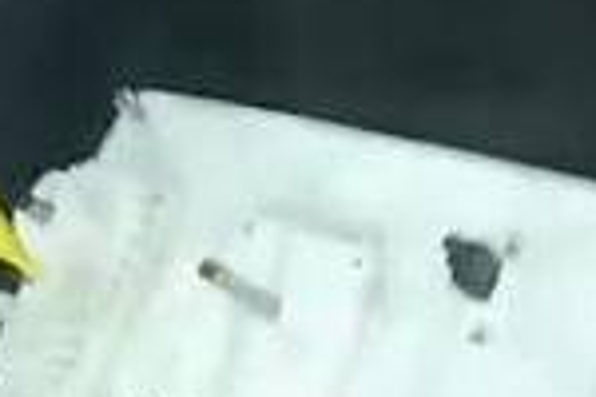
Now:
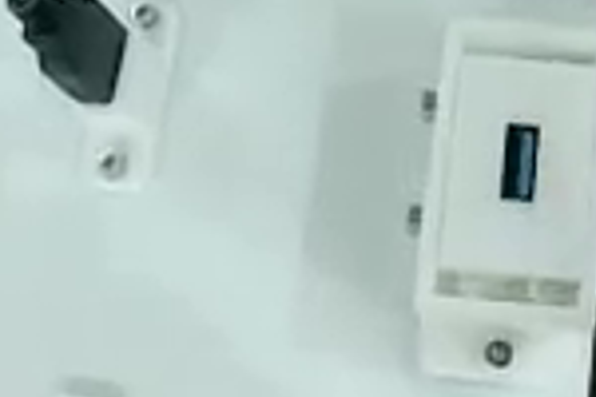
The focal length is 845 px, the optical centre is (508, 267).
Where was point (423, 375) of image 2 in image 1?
out of view
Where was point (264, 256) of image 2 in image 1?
out of view
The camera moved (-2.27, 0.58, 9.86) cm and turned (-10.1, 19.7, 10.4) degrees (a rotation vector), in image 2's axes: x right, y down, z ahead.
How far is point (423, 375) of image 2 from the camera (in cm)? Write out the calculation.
Match in image 1: out of view, so can't triangulate
Depth ≈ 14.2 cm
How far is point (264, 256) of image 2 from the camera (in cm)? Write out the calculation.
Match in image 1: out of view, so can't triangulate
Depth ≈ 14.5 cm
